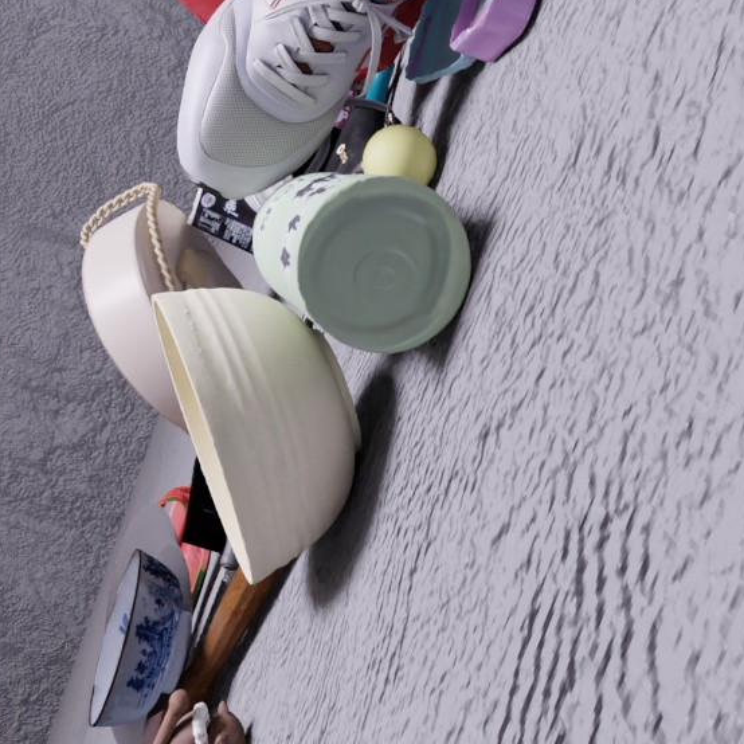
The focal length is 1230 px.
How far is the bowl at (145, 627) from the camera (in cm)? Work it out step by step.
Edges: (152, 555), (115, 726)
Physical span parallel to the image plane: about 11.3 cm
Span in the image = sqrt((152 - 115)^2 + (726 - 555)^2) = 175 px
Distance from the camera = focal length * physical span / span in the image = 1230 * 11.3 / 175 = 79.4 cm
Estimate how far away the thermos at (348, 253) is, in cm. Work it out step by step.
Edges: (253, 257), (471, 257)
Physical span parallel to the image plane: about 11.1 cm
Span in the image = 471 - 253 = 218 px
Distance from the camera = focal length * physical span / span in the image = 1230 * 11.1 / 218 = 62.6 cm
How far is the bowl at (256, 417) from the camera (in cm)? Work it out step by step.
Edges: (163, 292), (268, 576)
Physical span parallel to the image plane: about 15.2 cm
Span in the image = sqrt((268 - 163)^2 + (576 - 292)^2) = 303 px
Distance from the camera = focal length * physical span / span in the image = 1230 * 15.2 / 303 = 61.7 cm
